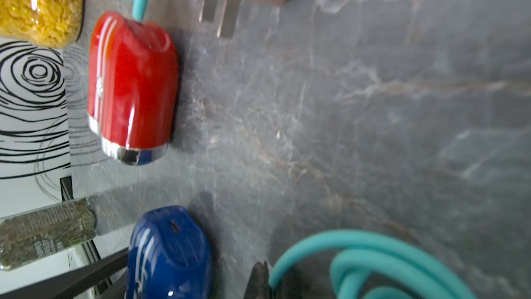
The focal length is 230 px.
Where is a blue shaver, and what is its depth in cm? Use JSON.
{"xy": [170, 264], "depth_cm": 11.0}
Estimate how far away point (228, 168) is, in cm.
11.4
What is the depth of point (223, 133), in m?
0.113
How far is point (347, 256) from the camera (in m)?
0.075
